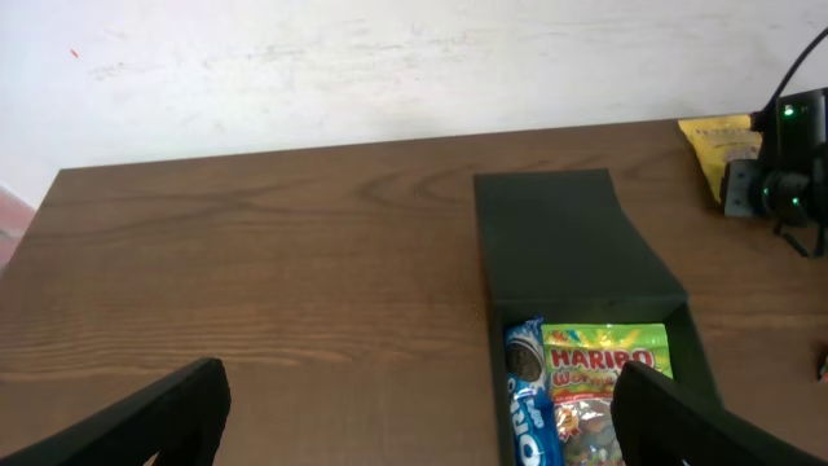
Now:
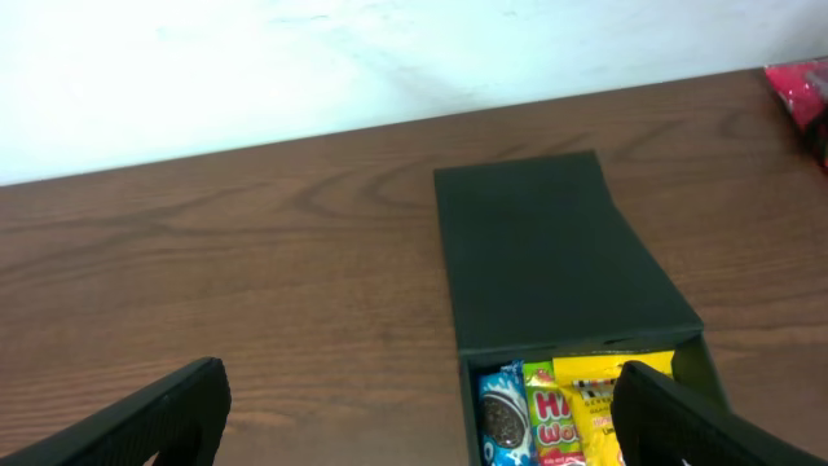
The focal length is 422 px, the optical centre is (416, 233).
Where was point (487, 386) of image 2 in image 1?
[512, 334]
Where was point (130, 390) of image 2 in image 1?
[216, 327]
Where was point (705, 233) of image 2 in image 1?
[696, 238]
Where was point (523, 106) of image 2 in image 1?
[549, 131]
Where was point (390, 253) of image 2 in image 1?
[434, 236]
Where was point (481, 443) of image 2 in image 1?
[506, 377]
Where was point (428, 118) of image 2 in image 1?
[470, 135]
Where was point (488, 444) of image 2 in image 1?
[511, 379]
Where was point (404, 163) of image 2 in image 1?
[448, 168]
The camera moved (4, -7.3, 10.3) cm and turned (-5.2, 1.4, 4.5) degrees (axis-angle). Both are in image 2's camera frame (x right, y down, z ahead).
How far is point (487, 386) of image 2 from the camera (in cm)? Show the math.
Same point in image 1: (512, 334)
Lens distortion: small
With the camera's turn undone = (512, 334) rotated by (5.2, -1.4, -4.5) degrees = (506, 287)
Disparity in y = 287 - 386 = -99 px
Pixels from centre = 287 - 233 = 54 px
Depth = (focal length × move down - pixels from centre × move ahead) / disparity = (422 × (-7.3) - 54 × 10.3) / (-99) = (-3080.6 - 556.2) / (-99) = -3636.8 / (-99) = 36.7 cm
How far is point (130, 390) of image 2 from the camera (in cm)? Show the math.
Same point in image 1: (216, 327)
Lens distortion: small
With the camera's turn undone = (216, 327) rotated by (5.2, -1.4, -4.5) degrees = (213, 304)
Disparity in y = 304 - 390 = -86 px
Pixels from centre = 304 - 233 = 71 px
Depth = (focal length × move down - pixels from centre × move ahead) / disparity = (422 × (-7.3) - 71 × 10.3) / (-86) = (-3080.6 - 731.3) / (-86) = -3811.9 / (-86) = 44.3 cm
